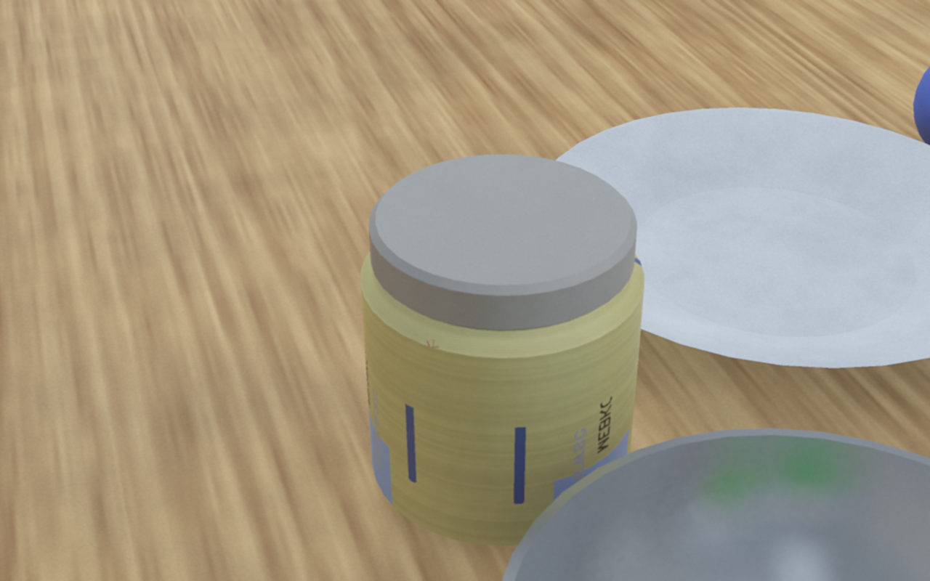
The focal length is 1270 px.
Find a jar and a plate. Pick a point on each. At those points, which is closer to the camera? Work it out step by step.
Jar: at (498, 340), depth: about 34.2 cm
Plate: at (776, 233), depth: about 53.1 cm
Comparison: 34.2 < 53.1
Answer: jar
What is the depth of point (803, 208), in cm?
54.7
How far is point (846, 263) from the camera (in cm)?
51.1
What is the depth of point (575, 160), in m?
0.550
